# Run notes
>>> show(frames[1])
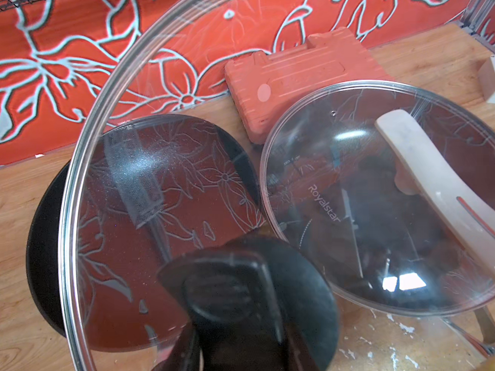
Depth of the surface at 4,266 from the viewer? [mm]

424 mm

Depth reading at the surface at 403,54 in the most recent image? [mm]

561 mm

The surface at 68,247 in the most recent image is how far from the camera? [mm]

143 mm

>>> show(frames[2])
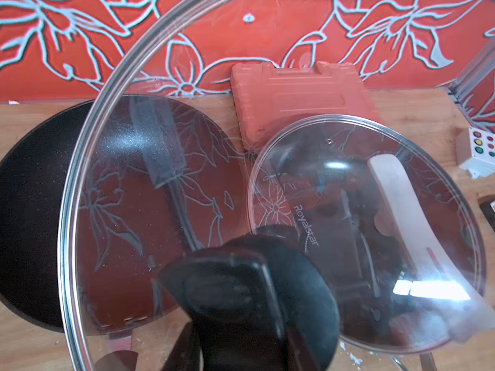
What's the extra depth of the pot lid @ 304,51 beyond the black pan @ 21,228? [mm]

215 mm

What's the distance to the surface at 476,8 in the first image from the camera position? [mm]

611 mm

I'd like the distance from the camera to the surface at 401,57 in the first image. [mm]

556 mm

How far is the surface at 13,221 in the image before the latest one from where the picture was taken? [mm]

468 mm

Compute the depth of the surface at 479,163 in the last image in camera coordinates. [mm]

506 mm

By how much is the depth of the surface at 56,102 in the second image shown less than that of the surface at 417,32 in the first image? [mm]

121 mm

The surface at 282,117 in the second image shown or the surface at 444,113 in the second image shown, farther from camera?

The surface at 444,113 in the second image shown

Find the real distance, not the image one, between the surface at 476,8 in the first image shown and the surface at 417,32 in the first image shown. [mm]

147 mm

